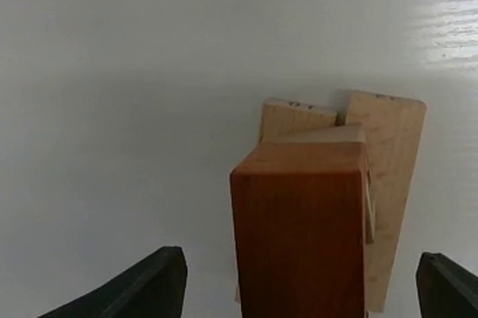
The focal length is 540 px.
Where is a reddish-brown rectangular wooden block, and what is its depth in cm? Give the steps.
Position in the image: (295, 192)
Edge pixels: (239, 272), (363, 272)
Apparent size = 363 - 239 = 124 px
Actual size ≈ 2.8 cm
Depth = focal length * actual size / apparent size = 540 * 2.8 / 124 = 12.2 cm
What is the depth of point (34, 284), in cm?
22.2
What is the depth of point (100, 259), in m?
0.215
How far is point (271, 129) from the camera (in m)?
0.179
